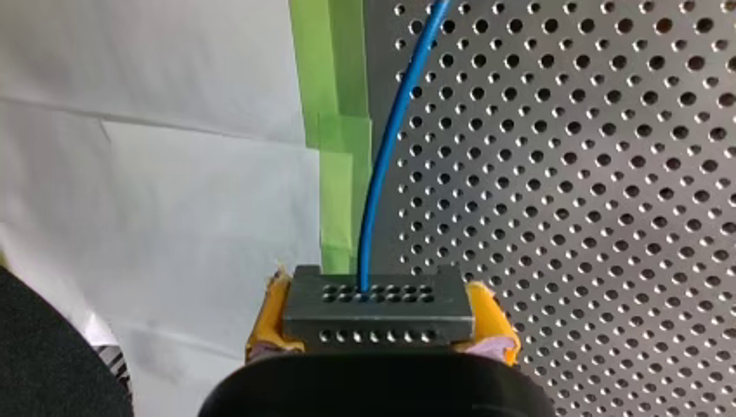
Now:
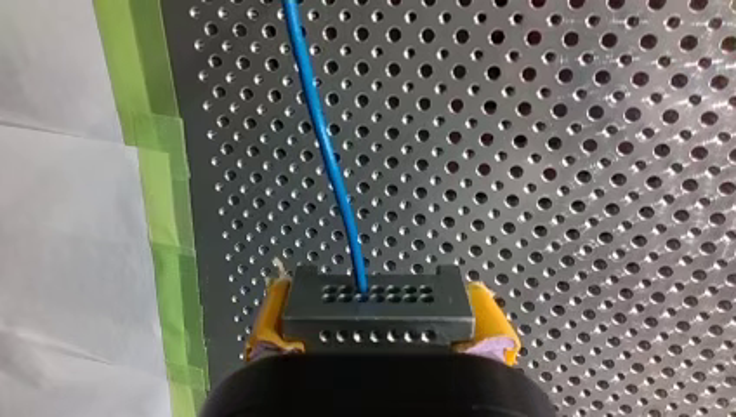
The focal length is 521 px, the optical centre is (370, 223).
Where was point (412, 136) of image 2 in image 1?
[632, 131]
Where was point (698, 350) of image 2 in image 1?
out of view
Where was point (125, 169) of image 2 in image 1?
[303, 171]
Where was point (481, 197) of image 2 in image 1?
[701, 193]
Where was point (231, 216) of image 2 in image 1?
[412, 217]
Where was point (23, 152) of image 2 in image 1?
[194, 156]
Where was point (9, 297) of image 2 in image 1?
[158, 298]
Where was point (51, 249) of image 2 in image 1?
[211, 251]
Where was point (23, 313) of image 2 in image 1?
[171, 313]
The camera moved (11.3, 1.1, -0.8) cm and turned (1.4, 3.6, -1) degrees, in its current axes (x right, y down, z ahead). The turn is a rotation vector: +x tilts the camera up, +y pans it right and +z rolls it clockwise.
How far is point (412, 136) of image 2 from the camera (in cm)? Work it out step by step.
Match in image 1: (632, 131)
Lens distortion: small
With the camera's turn undone = (632, 131) rotated by (-1.4, -3.6, 1) degrees = (593, 151)
Shift in x = 593 - 412 = 181 px
Pixels from centre = 593 - 370 = 223 px
Depth = (focal length × move right - pixels from centre × move ahead) / shift = (521 × 11.3 - 223 × (-0.8)) / 181 = (5887.3 - (-178.4)) / 181 = 6065.7 / 181 = 33.5 cm
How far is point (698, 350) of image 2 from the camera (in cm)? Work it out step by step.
Match in image 1: out of view, so can't triangulate
Estimated depth ≈ 35.8 cm
